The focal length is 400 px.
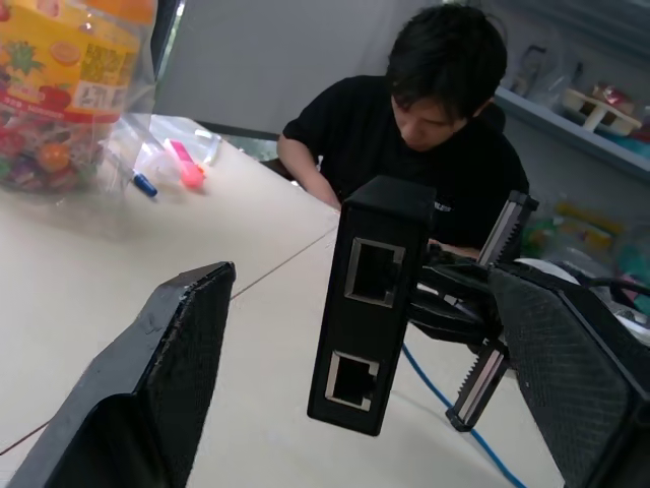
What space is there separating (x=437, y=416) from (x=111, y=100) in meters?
0.387

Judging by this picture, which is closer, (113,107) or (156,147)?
(113,107)

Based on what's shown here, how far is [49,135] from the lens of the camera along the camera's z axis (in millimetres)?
323

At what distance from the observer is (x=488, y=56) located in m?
0.736

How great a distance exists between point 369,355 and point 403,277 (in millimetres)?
25

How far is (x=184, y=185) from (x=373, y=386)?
462 millimetres

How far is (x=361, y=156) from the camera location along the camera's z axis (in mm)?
951

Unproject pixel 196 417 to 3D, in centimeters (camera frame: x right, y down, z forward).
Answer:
(-2.5, 3.3, 7.8)

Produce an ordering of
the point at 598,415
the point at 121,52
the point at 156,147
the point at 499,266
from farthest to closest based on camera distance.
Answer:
the point at 156,147 → the point at 121,52 → the point at 499,266 → the point at 598,415

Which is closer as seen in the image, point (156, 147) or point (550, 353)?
point (550, 353)

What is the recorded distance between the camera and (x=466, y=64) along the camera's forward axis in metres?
0.734

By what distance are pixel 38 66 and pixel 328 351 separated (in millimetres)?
315

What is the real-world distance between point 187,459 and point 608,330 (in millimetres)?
78

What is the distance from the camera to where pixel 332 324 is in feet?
0.360

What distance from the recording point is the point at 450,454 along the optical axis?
0.308 meters

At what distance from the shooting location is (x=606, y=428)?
61mm

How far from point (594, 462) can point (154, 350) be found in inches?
2.83

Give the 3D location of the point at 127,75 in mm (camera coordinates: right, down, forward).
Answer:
(-166, -143, 334)

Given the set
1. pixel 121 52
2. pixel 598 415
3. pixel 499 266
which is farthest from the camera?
pixel 121 52

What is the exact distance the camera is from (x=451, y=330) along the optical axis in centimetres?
19.1

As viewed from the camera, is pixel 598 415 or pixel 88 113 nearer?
pixel 598 415

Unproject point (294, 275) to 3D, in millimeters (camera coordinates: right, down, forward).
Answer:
(-34, 33, 452)

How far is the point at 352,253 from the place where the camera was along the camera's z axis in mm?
103
